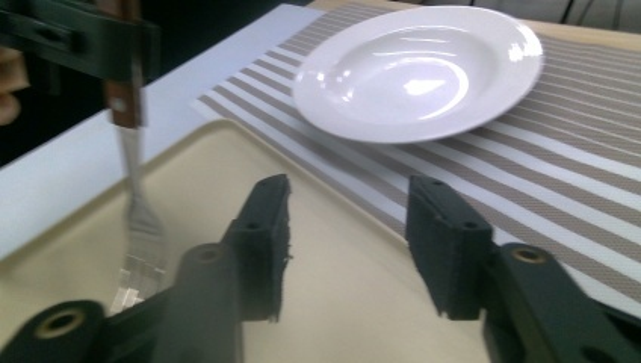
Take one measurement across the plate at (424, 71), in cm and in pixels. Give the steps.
Real size ≈ 20.1 cm
Edges: (295, 99), (541, 50)
Size in pixels = sqrt((541 - 295)^2 + (99 - 50)^2) = 251 px
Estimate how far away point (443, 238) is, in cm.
7.7
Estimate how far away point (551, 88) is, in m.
0.28
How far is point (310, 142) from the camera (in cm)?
30.8
